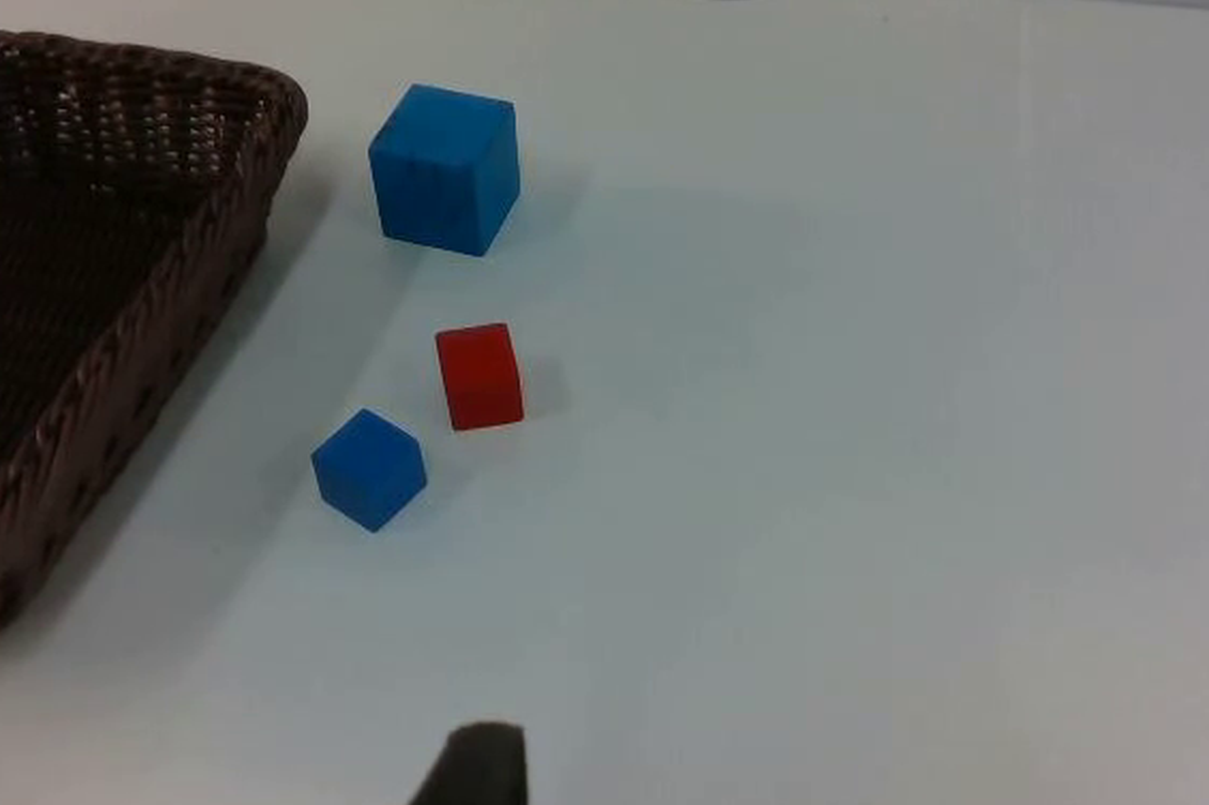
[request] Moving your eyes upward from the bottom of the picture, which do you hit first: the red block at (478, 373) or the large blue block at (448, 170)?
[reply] the red block
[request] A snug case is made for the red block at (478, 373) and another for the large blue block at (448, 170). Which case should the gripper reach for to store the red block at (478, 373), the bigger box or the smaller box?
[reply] the smaller box
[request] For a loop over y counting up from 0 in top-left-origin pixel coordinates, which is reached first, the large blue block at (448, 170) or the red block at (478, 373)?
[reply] the large blue block
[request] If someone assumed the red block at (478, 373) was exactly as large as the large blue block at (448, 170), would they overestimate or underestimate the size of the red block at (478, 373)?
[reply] overestimate
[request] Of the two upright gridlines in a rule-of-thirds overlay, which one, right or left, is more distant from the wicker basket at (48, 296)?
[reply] right
